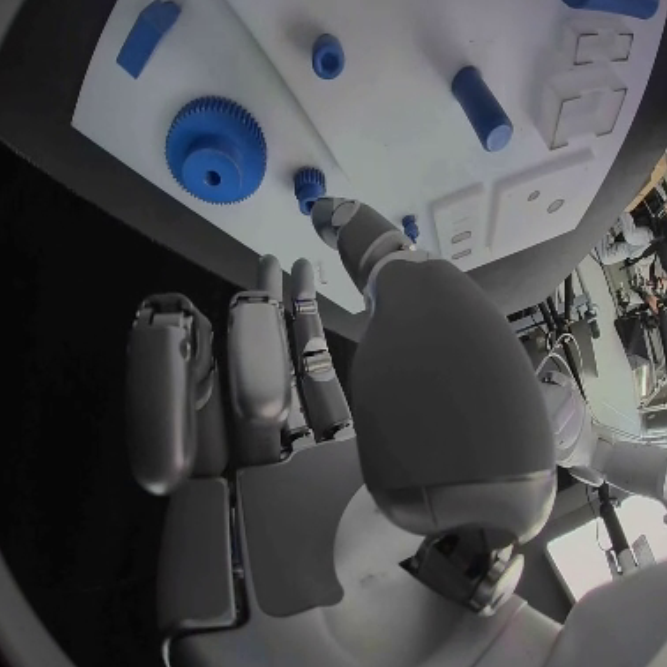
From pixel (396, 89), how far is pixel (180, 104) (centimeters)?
11.2 centimetres.
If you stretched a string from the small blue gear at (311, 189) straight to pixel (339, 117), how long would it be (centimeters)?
4.6 centimetres.
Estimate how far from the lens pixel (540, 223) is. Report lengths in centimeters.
19.7 centimetres.
